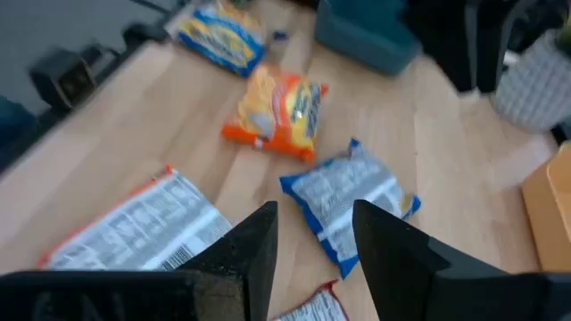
**Question:** I'm aiming for the blue packet located at (220,32): left or right from here?
**Answer:** left

**Question:** what's the forward distance to the blue packet located at (220,32) from the fingertips along the gripper's pointing direction
Round it.
**Answer:** roughly 0.36 m

**Question:** Up or down in the image to point at the blue packet located at (220,32)?
**Answer:** up

